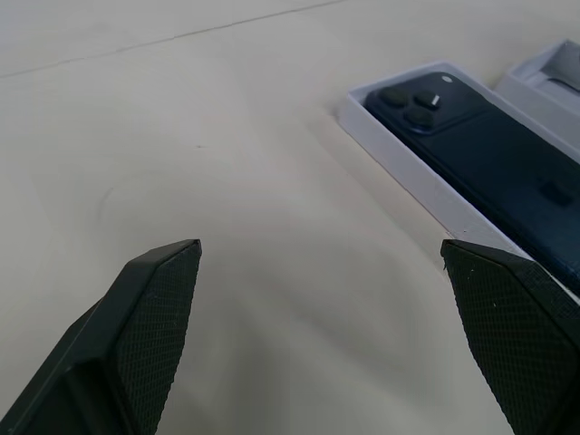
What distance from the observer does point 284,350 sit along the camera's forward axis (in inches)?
4.80

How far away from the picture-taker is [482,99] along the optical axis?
8.11 inches

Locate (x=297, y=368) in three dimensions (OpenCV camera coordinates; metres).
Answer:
(0.002, 0.050, 0.119)

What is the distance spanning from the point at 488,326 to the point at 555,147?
7.17 inches

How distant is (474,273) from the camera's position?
85 millimetres

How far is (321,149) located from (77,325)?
153 mm

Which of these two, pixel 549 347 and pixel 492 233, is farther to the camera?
pixel 492 233

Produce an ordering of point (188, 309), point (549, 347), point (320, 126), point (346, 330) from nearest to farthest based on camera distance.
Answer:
point (549, 347)
point (188, 309)
point (346, 330)
point (320, 126)

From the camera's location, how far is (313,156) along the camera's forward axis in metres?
0.189

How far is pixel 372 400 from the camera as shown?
0.115 m

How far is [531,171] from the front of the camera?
173mm

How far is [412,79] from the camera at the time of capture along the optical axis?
21.0 cm

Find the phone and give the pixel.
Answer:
[488,155]

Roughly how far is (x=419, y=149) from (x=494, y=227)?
0.050 metres

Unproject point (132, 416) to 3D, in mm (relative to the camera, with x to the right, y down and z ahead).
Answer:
(-28, 35, 62)

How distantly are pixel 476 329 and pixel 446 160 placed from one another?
104mm

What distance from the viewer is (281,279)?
0.138 meters

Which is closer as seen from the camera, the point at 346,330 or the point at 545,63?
the point at 346,330
